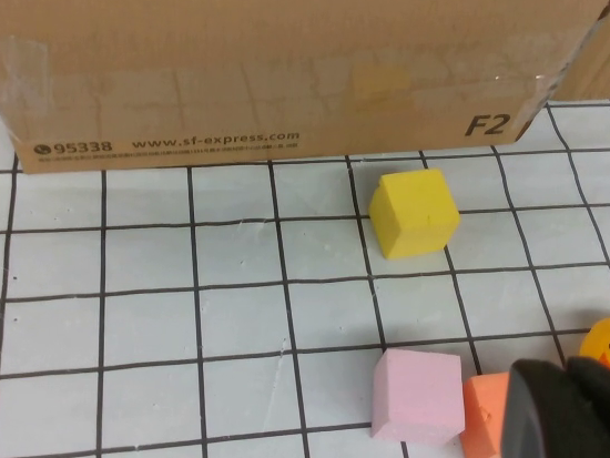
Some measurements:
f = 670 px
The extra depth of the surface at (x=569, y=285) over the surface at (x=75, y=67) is 3.5 inches.
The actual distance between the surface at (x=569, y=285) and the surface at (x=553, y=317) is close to 1.0 inches.
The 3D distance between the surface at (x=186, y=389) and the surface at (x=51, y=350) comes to 2.8 inches.
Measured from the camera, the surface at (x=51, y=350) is 13.5 inches away.
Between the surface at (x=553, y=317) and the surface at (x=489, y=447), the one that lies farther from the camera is the surface at (x=553, y=317).
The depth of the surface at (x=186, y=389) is 13.4 inches.
